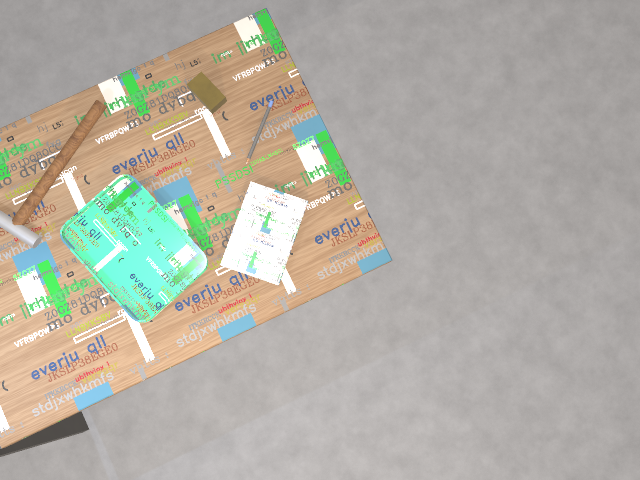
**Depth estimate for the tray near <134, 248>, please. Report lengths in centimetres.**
166

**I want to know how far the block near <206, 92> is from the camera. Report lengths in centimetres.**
169

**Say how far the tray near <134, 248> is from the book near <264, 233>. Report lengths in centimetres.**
26

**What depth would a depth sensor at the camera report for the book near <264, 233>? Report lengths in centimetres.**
166

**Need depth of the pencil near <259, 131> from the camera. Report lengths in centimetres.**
170

